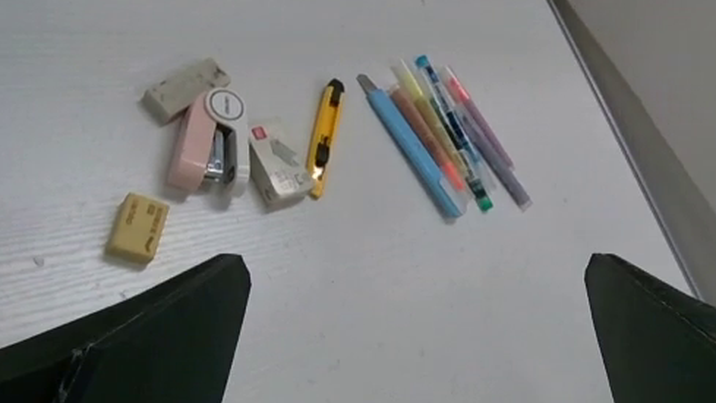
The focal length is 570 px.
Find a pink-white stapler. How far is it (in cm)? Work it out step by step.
Location: (210, 151)
Endpoints: (207, 179), (229, 89)
Size in the image = √((229 - 207)² + (179 - 89)²) = 93 px
Real size ≈ 5.9 cm
Distance from the camera = focal length × real size / size in the image = 570 × 5.9 / 93 = 36.2 cm
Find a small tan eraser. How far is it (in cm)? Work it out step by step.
Location: (142, 216)
Endpoints: (127, 259), (149, 199)
Size in the image = √((149 - 127)² + (259 - 199)²) = 64 px
Real size ≈ 3.5 cm
Distance from the camera = focal length × real size / size in the image = 570 × 3.5 / 64 = 31.2 cm
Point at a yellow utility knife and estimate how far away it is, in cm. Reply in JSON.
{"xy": [331, 103], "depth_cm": 43.5}
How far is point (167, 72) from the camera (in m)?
0.363
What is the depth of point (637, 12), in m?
0.775
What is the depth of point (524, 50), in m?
0.685
